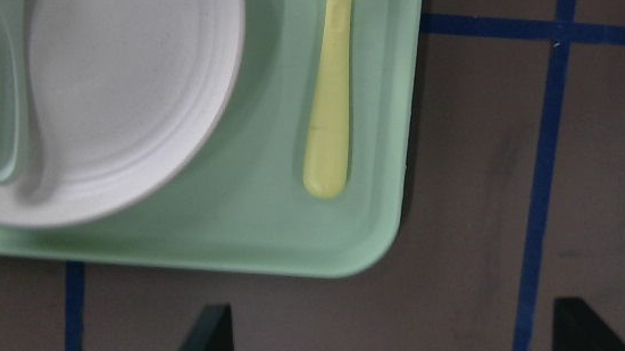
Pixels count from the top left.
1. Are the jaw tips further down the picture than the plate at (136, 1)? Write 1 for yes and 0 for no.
1
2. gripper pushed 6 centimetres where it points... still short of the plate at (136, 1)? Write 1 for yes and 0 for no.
1
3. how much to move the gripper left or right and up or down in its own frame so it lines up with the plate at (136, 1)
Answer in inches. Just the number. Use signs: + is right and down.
[-4.7, -4.2]
